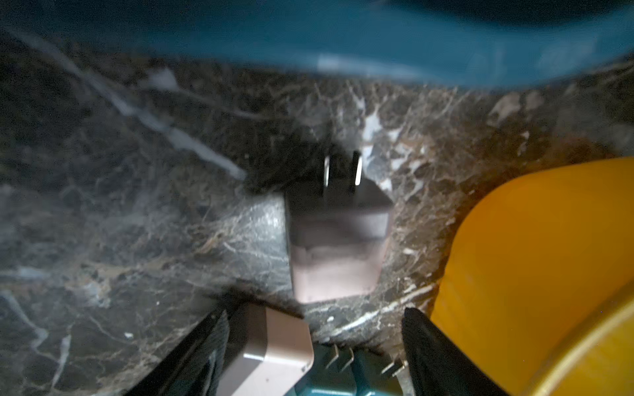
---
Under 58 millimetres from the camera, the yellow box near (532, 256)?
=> No
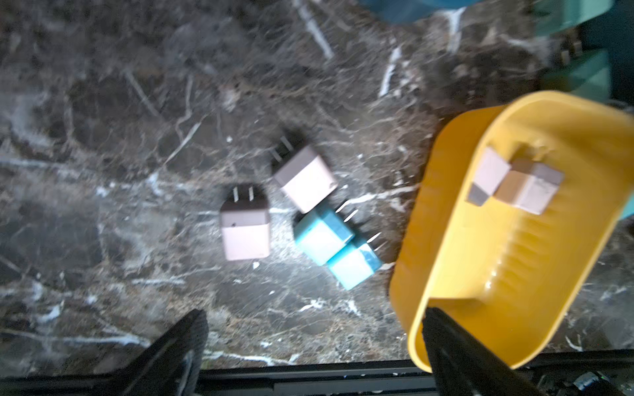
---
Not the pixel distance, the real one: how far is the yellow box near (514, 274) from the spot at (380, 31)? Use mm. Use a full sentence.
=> The distance from the yellow box near (514, 274) to the spot at (380, 31) is 288 millimetres.
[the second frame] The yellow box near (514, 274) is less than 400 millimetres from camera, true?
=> Yes
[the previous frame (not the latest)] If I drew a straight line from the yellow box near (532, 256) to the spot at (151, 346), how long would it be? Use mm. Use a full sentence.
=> distance from the yellow box near (532, 256) to the spot at (151, 346) is roughly 193 millimetres
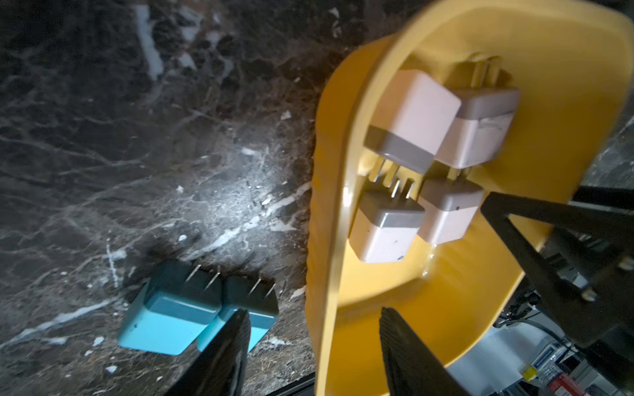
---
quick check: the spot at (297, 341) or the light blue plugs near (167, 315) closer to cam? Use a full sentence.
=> In the comparison between the spot at (297, 341) and the light blue plugs near (167, 315), the closer to the camera is the light blue plugs near (167, 315).
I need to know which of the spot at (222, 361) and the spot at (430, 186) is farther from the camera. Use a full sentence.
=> Given the spot at (222, 361) and the spot at (430, 186), the farther one from the lens is the spot at (430, 186).
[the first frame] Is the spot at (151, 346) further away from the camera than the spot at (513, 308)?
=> Yes
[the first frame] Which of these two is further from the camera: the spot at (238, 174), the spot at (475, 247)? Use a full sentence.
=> Out of the spot at (238, 174) and the spot at (475, 247), the one further from the camera is the spot at (475, 247).
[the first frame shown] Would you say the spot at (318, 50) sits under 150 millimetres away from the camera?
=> Yes
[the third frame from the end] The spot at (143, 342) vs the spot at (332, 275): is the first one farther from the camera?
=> Yes
